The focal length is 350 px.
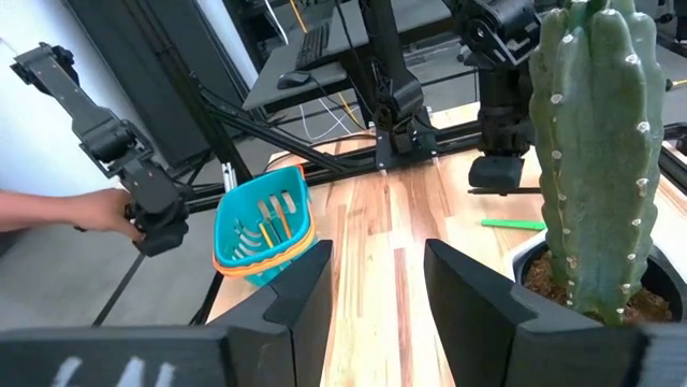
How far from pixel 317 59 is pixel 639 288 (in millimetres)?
1082

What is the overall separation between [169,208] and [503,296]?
45.0cm

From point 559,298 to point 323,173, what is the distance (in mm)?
547

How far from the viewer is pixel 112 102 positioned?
283.2 cm

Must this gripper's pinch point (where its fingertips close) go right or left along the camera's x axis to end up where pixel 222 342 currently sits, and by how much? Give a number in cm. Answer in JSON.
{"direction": "left", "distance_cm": 2.3}

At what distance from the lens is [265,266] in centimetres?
50.8

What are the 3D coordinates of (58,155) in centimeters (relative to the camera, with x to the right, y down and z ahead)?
(-229.1, -30.6, 271.3)

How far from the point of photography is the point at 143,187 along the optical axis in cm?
42.6

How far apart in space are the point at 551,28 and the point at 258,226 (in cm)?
61.7

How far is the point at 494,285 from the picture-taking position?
0.244 feet

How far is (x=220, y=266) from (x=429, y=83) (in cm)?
277.2

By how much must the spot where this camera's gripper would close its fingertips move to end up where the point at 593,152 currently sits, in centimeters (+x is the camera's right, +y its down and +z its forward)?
(12.1, -4.1, 7.7)

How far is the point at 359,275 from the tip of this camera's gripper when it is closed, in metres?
0.45

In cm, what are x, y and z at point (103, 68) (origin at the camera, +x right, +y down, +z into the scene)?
(-197.3, -101.0, 276.6)

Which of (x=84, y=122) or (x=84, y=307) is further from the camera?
(x=84, y=307)

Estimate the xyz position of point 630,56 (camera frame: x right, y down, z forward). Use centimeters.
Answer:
(12.7, -6.2, 15.6)

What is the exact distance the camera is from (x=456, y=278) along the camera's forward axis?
0.268 ft

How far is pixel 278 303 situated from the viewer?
0.07 metres

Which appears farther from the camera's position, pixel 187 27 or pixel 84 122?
pixel 187 27

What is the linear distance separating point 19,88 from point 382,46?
3.04 meters

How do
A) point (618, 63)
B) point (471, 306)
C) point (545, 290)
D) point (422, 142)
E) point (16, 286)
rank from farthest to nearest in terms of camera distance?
point (16, 286) > point (422, 142) > point (545, 290) > point (618, 63) > point (471, 306)

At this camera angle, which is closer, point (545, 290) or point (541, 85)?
point (541, 85)

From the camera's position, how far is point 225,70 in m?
3.21

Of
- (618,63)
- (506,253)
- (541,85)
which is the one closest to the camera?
(618,63)

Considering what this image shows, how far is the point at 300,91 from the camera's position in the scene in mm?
1109

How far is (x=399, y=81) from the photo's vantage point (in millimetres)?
623

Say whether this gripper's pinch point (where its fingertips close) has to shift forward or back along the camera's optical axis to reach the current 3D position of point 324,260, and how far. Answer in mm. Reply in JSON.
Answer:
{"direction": "back", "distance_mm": 22}
